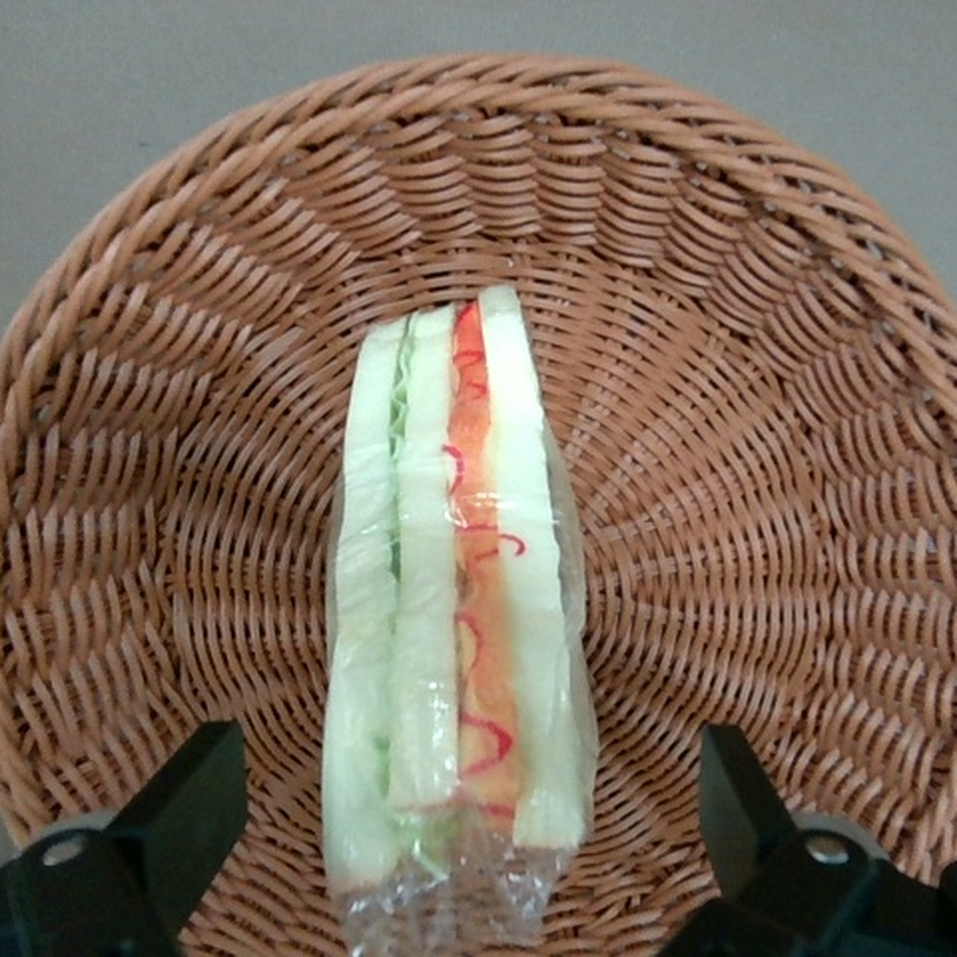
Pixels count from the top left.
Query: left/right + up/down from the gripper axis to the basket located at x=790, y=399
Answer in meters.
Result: It's 0.093 meters to the right and 0.066 meters up.
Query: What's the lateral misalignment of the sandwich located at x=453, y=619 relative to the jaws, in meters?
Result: 0.004 meters to the left.
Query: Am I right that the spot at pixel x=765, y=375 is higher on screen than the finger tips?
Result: Yes.
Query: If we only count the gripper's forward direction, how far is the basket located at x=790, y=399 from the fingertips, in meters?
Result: 0.091 meters ahead.
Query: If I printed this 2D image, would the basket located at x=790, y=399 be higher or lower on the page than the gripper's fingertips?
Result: In the 2D image, the basket located at x=790, y=399 appears higher than the gripper's fingertips.
